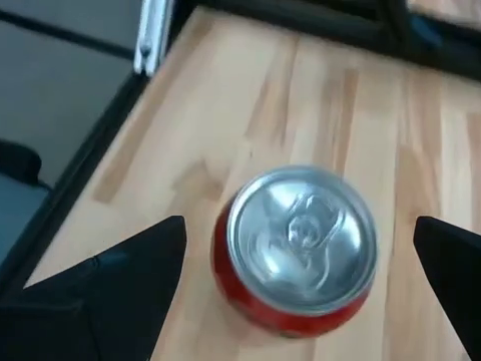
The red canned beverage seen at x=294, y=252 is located 0.3 in from the end effector's fingertips.
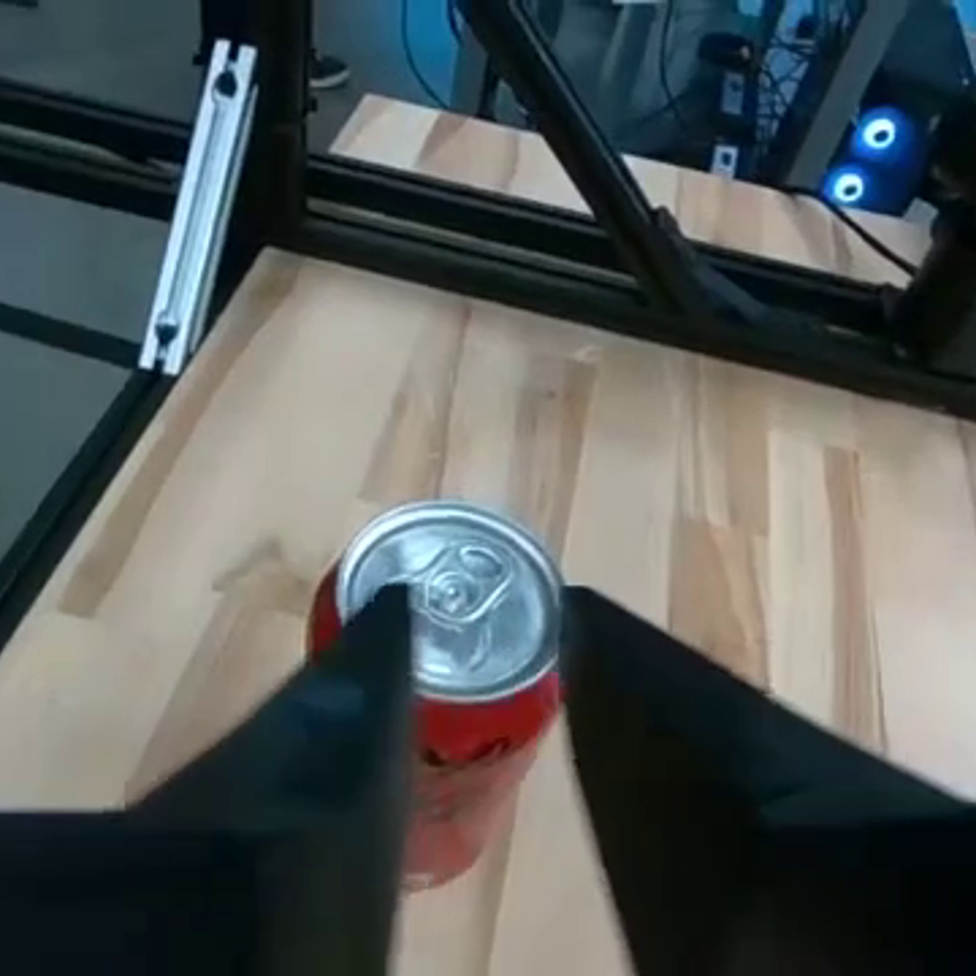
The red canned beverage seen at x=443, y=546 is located 3.9 in from the end effector's fingertips.
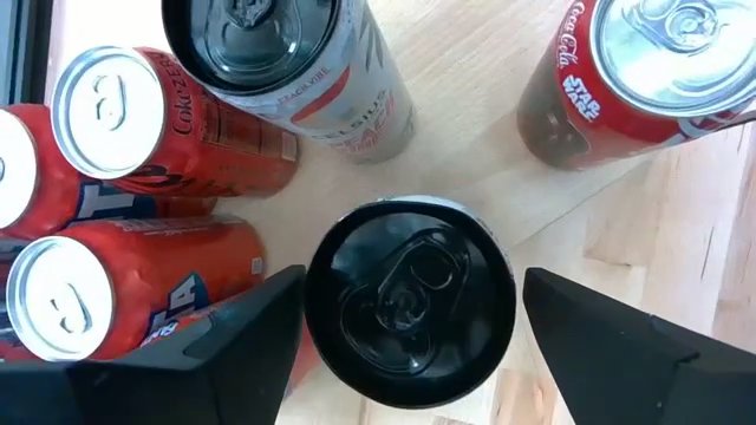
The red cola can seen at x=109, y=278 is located 5.2 in from the end effector's fingertips.
